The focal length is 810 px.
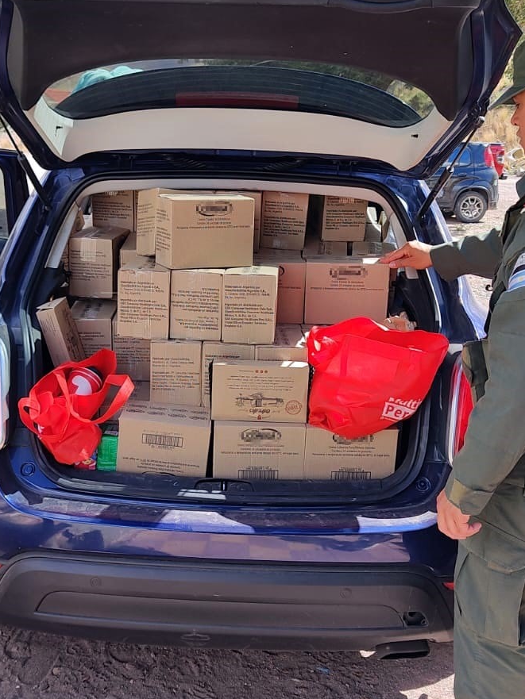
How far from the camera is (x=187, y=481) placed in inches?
92.1

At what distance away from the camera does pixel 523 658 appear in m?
1.97

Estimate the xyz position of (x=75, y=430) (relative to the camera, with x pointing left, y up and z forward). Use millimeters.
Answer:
(526, -228, 2239)

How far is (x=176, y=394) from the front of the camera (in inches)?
100.0

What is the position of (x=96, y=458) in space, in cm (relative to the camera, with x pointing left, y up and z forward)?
(50, -33, 239)

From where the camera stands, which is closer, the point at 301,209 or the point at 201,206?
the point at 201,206

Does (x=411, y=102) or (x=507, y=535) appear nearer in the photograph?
(x=507, y=535)

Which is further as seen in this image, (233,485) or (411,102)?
(411,102)

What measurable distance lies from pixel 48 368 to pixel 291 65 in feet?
4.29

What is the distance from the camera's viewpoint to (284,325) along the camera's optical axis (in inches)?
110

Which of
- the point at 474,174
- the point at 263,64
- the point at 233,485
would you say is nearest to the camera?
the point at 233,485

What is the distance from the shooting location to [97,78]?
2830mm

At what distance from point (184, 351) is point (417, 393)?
0.72m

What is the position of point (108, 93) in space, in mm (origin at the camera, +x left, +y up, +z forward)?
(549, 912, 2839)

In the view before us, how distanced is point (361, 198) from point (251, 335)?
30.6 inches

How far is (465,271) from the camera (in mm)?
2485

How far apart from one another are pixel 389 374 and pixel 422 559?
20.2 inches

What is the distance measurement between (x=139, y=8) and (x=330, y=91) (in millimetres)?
723

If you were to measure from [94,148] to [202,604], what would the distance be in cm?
165

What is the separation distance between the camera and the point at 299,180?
113 inches

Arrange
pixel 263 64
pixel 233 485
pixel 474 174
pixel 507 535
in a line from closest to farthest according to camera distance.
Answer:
pixel 507 535 < pixel 233 485 < pixel 263 64 < pixel 474 174

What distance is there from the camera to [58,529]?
6.74 ft

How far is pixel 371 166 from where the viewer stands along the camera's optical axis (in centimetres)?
294
